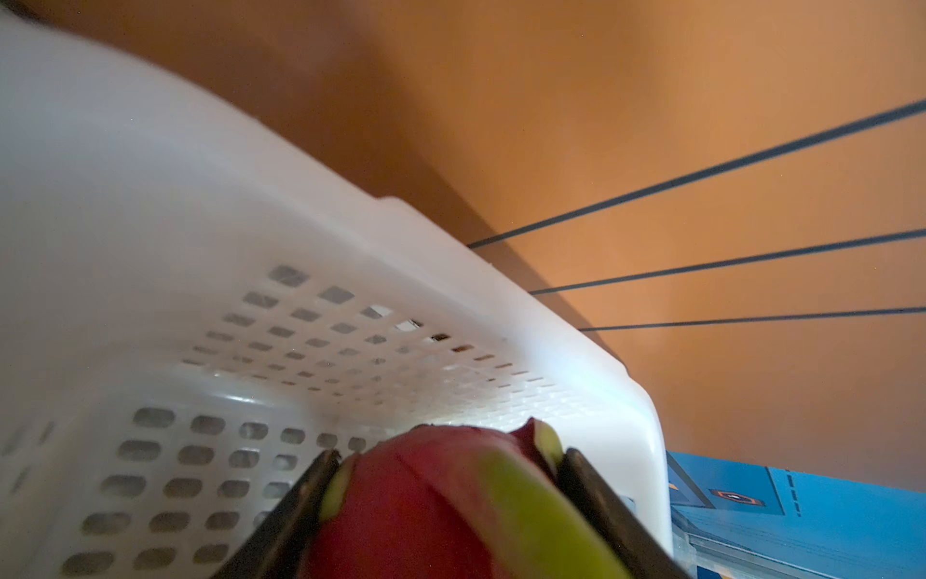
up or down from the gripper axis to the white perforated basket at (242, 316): Up.
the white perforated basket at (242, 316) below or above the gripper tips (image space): Above.
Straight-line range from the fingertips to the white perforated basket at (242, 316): 6.9 centimetres.
